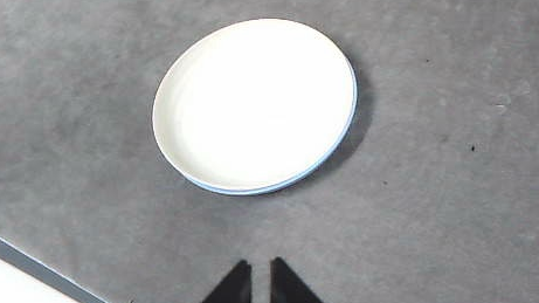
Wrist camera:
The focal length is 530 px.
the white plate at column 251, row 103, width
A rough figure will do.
approx. 20 cm
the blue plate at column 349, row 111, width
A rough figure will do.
approx. 20 cm
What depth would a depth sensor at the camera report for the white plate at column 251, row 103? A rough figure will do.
approx. 54 cm
